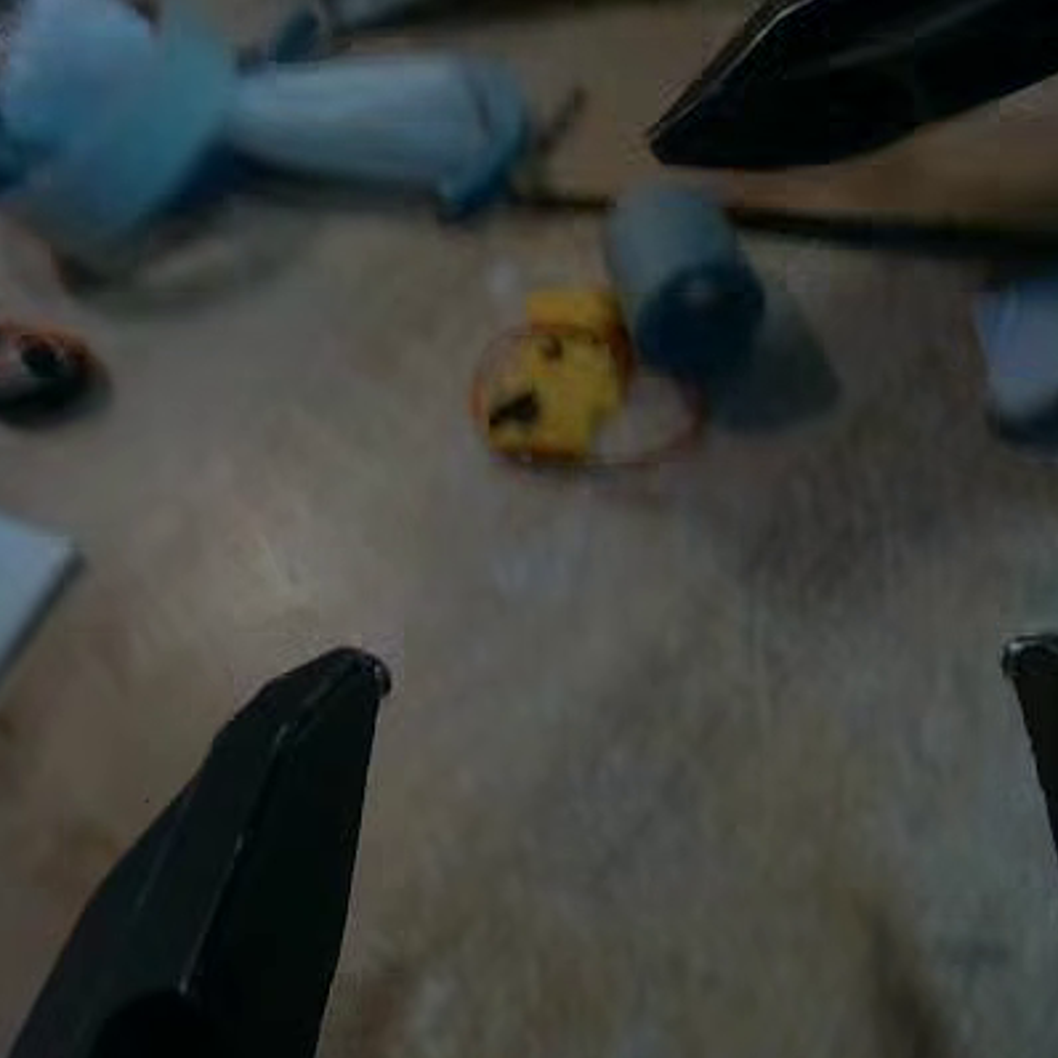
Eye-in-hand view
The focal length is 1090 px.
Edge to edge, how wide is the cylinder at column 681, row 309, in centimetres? 2.7 centimetres
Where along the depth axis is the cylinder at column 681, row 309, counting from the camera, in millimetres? 223 millimetres
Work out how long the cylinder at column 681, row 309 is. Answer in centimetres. 4.6 centimetres
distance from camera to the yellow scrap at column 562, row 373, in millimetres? 241 millimetres
